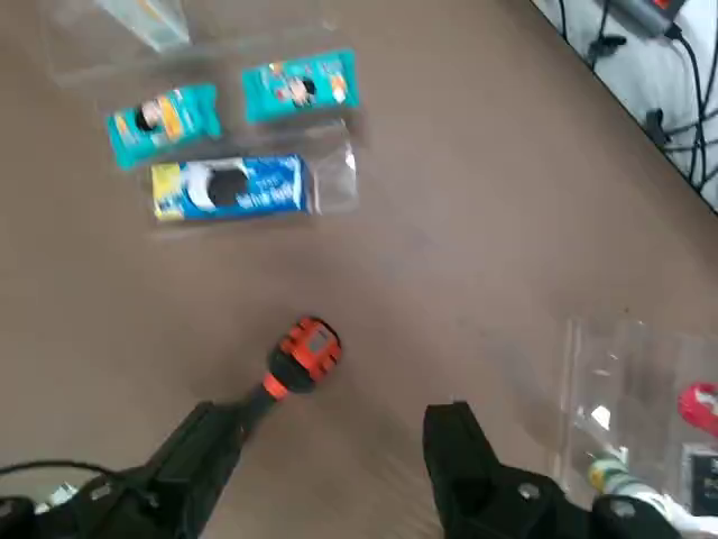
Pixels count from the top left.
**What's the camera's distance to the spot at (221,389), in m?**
0.617 m

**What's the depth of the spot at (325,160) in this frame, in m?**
0.578 m

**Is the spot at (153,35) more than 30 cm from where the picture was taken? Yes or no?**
Yes

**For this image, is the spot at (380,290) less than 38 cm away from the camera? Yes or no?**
No

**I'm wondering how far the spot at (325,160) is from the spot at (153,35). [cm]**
24.1 cm

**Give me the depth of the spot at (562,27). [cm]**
54.5 cm

